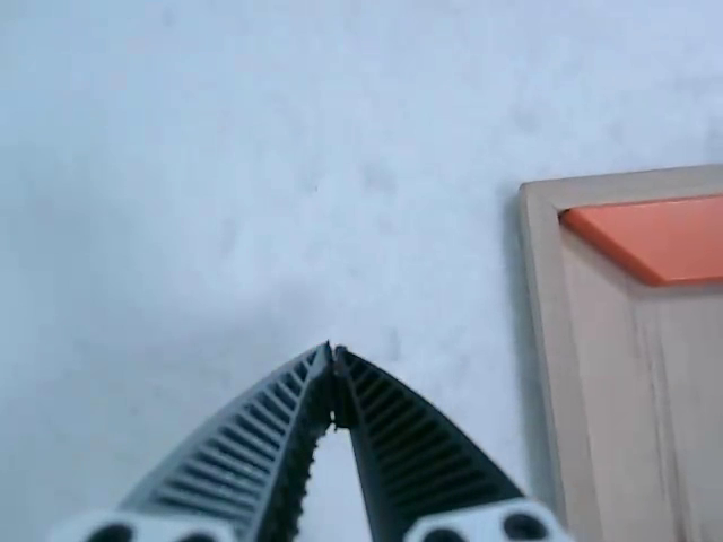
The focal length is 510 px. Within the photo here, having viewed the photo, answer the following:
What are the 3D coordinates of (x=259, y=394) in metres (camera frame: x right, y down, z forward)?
(-0.021, 0.025, 0.106)

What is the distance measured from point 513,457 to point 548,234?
0.067 metres

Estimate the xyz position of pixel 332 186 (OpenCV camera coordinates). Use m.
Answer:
(-0.009, -0.028, 0.167)

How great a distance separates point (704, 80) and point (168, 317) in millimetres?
187

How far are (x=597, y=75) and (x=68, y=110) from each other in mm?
179

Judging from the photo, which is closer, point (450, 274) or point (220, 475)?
point (220, 475)

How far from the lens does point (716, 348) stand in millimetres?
149

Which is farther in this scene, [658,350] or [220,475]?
[658,350]

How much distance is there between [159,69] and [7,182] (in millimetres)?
65

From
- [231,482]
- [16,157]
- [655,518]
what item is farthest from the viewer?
[16,157]

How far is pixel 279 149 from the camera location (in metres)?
0.170

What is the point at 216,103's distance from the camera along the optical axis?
0.174 metres

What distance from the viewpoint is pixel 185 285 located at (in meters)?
0.165

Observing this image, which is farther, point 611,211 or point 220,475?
point 611,211

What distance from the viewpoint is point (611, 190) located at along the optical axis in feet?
0.505

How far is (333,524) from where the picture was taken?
0.151 metres

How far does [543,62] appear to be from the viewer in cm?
16.7

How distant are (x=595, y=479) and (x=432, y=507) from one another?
0.087m

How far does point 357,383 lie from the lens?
112 millimetres

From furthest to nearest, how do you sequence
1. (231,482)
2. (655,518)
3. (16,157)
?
(16,157)
(655,518)
(231,482)

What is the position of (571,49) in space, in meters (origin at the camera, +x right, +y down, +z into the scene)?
(0.069, -0.073, 0.167)

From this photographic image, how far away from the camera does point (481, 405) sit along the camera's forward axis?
15.2 centimetres

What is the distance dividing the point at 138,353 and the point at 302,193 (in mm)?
73
